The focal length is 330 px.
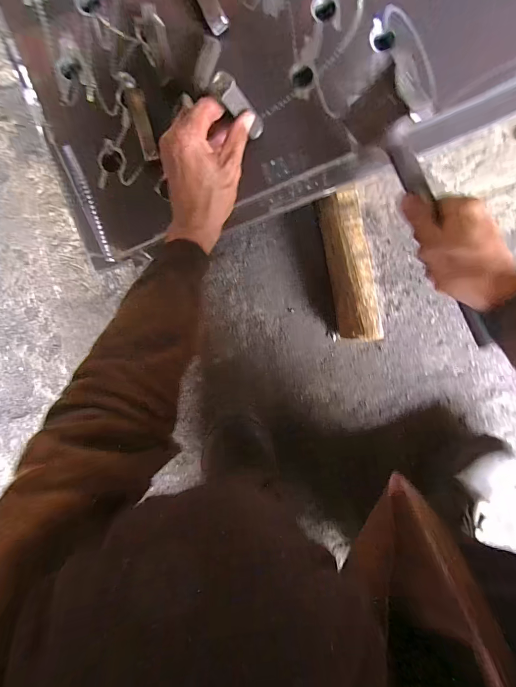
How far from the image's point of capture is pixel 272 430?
51.5 centimetres

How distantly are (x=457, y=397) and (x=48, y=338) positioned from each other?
642 millimetres

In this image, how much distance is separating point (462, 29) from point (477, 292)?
355 millimetres

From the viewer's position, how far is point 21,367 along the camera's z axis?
518mm

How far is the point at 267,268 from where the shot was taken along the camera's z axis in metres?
0.51

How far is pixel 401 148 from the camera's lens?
32.5 centimetres

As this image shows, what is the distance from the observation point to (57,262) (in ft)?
1.67

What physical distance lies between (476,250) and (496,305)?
50 mm

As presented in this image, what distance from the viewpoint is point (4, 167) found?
0.49m

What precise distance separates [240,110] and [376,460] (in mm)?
494

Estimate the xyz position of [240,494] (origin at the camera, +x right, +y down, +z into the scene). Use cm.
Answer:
(-2.7, 23.0, 50.8)

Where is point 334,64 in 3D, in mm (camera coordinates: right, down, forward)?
(87, -317, 379)

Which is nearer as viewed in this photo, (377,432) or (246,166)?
(246,166)

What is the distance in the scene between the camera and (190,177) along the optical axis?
0.32 meters

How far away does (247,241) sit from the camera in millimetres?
504

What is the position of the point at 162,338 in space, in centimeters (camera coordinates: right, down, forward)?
(-8.3, -0.5, 29.1)

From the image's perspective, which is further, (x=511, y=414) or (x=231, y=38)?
(x=511, y=414)

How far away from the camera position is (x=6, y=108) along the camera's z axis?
49.2cm

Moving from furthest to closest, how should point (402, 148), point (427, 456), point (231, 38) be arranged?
point (427, 456)
point (231, 38)
point (402, 148)

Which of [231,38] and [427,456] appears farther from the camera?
[427,456]

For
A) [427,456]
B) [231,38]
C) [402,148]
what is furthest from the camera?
[427,456]

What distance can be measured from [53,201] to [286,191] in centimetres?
35.4

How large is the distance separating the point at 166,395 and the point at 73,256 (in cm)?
35.3
